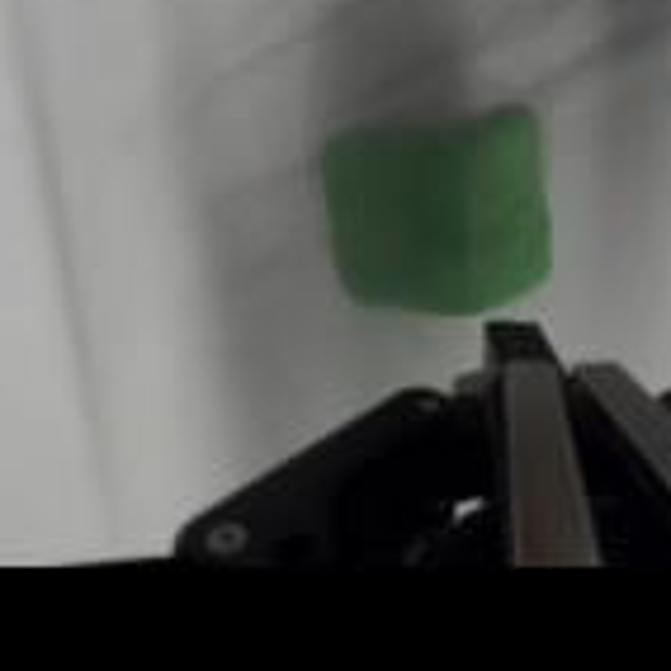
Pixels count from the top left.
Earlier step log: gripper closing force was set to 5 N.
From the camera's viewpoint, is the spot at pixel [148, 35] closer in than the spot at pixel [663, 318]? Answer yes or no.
yes

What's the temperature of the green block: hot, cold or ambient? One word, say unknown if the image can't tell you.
Unknown

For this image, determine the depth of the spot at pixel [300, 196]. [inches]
10.4 inches.

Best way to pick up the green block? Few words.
Grip opposite sides gently

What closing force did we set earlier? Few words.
5 N

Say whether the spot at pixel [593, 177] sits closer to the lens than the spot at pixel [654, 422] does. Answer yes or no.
no

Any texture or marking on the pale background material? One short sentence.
It has soft creases and folds running across it.

